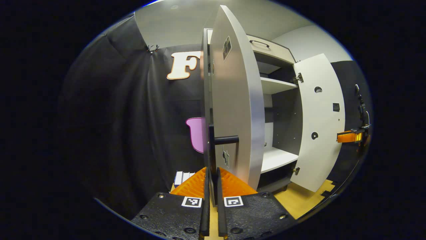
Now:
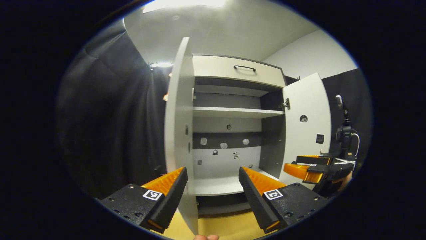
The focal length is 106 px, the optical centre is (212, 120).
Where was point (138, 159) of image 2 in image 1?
[142, 147]
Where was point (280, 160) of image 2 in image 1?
[297, 134]
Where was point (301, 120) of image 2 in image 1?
[316, 91]
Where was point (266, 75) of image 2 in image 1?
[278, 51]
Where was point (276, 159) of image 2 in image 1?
[292, 133]
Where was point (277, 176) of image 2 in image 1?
[296, 152]
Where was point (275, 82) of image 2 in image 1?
[287, 58]
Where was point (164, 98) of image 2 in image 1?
[168, 77]
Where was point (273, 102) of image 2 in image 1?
[285, 77]
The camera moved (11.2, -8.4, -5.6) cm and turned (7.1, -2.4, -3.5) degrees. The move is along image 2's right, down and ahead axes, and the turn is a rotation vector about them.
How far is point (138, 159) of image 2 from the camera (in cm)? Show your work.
Match in image 1: (142, 147)
Lens distortion: too large to triangulate
Estimated depth ≈ 60.1 cm
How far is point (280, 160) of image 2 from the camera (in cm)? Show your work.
Match in image 1: (297, 134)
Lens distortion: too large to triangulate
Estimated depth ≈ 47.3 cm
